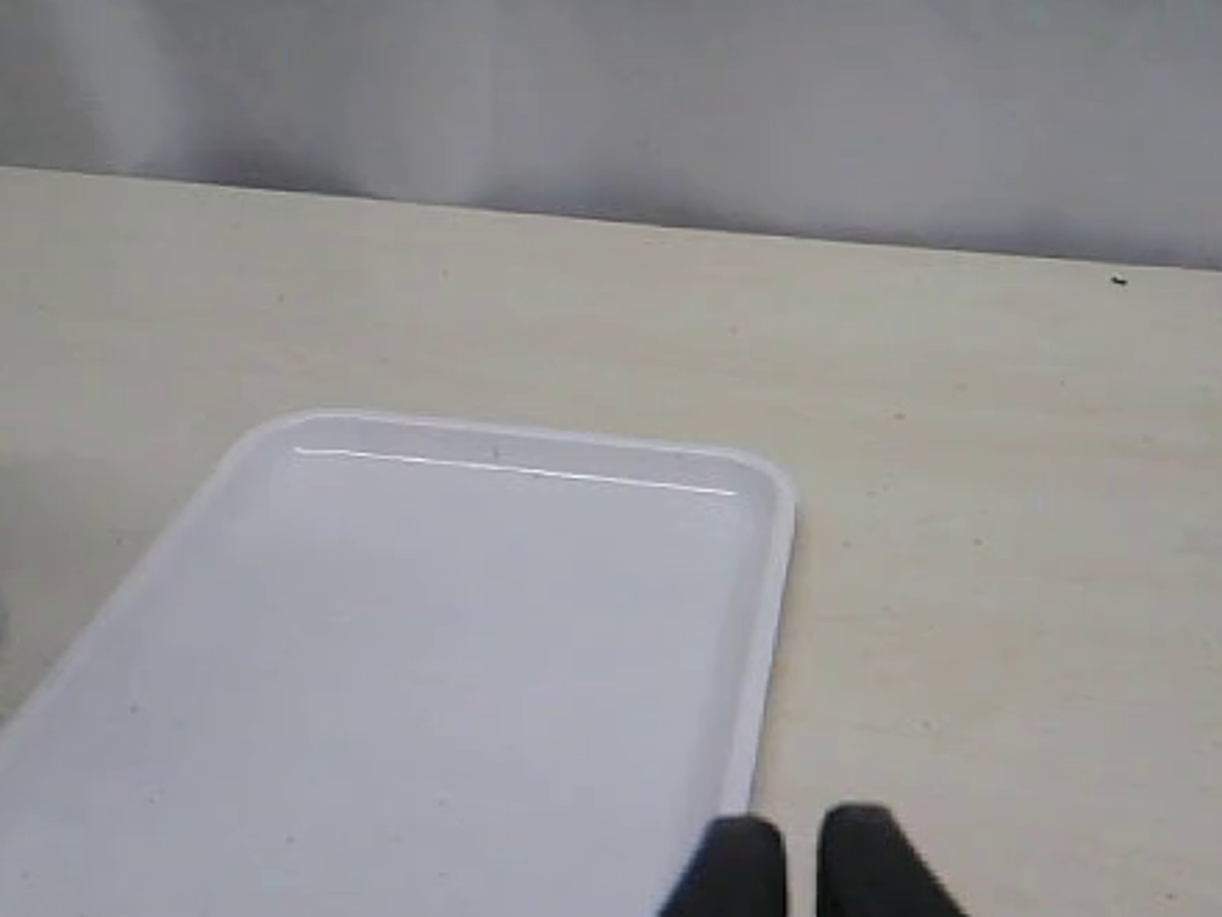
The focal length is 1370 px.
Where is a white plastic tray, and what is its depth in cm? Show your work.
Position in the image: (390, 751)
Endpoints: (26, 707), (745, 800)
Span in the image = sqrt((745 - 26)^2 + (800 - 707)^2) = 725 px
Real span: about 20.7 cm
Distance from the camera = focal length * real span / span in the image = 1370 * 20.7 / 725 = 39.1 cm
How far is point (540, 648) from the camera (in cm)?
43.2
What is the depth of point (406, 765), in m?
0.390
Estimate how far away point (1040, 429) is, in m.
0.557
